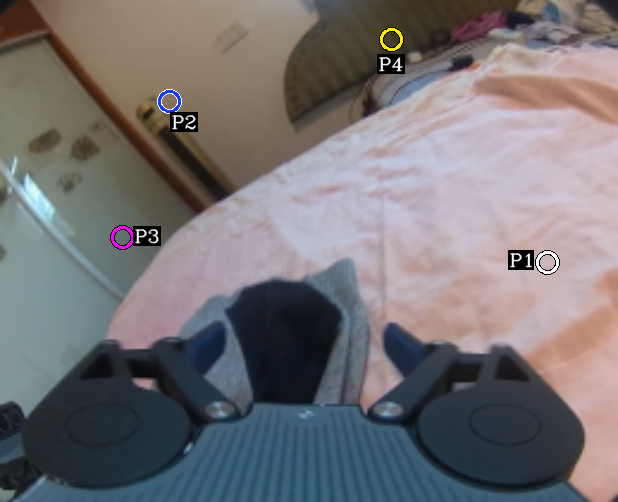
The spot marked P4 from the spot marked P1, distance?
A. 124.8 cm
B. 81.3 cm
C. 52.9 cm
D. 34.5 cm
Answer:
A.
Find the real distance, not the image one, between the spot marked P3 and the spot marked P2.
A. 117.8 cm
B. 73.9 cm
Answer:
B.
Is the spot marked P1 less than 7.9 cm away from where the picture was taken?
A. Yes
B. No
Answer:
B.
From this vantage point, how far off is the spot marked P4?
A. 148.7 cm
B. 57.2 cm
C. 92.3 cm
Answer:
C.
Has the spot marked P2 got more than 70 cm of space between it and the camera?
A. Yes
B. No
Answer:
A.
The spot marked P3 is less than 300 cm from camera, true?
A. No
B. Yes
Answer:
B.
